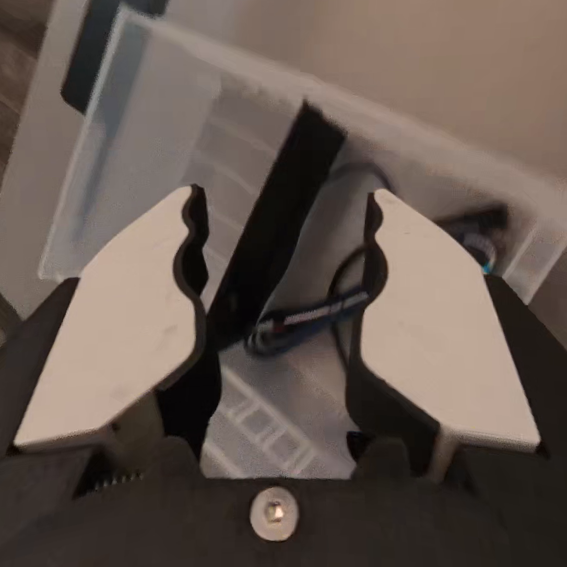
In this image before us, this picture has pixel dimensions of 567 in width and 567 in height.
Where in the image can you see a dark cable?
(307,311)

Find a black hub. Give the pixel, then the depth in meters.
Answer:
[286, 208], 0.276 meters

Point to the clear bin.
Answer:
(156, 127)

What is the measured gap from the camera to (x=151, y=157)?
39.5cm

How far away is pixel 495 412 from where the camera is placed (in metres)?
0.068

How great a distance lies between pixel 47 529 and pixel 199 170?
0.343 meters

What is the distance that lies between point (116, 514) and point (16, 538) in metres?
0.011

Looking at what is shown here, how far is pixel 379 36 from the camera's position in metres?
0.271

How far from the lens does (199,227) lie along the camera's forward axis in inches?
4.81

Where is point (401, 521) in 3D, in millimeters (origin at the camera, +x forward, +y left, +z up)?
(54, -14, -27)

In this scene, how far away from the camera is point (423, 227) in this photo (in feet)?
0.345

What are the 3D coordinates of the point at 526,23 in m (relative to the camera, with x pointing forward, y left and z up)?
(0.228, -0.145, 0.157)

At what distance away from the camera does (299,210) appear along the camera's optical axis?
295 millimetres

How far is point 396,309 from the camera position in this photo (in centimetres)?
8.4

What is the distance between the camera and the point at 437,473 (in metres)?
0.071
